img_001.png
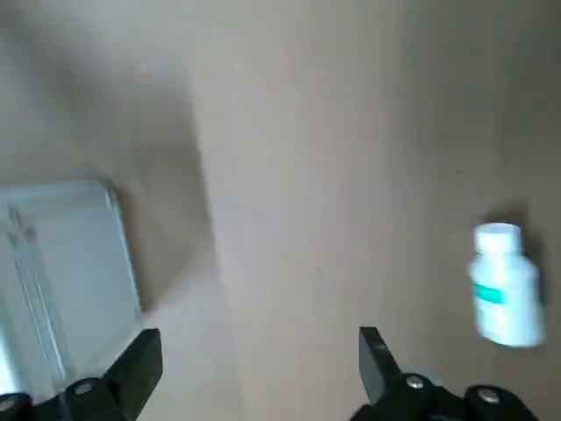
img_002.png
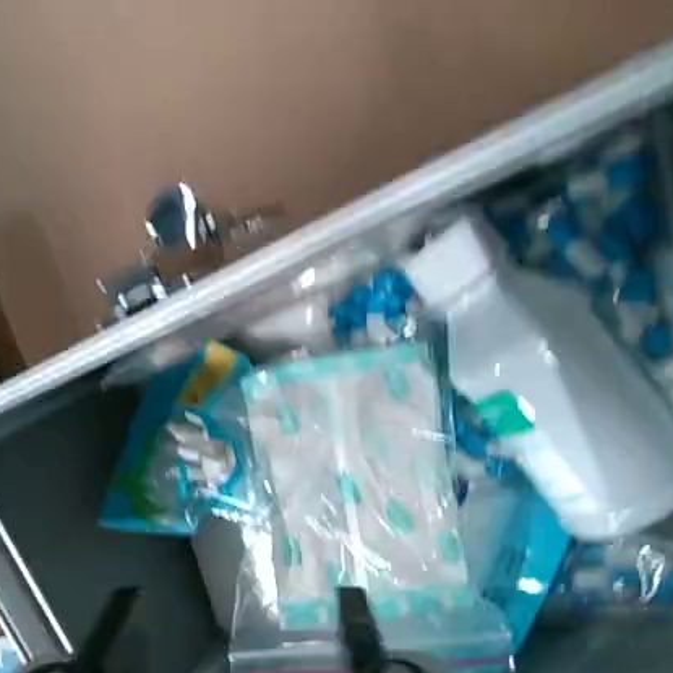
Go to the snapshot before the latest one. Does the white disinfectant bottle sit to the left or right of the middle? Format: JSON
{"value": "right"}

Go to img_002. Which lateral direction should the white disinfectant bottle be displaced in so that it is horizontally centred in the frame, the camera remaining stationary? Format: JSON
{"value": "left"}

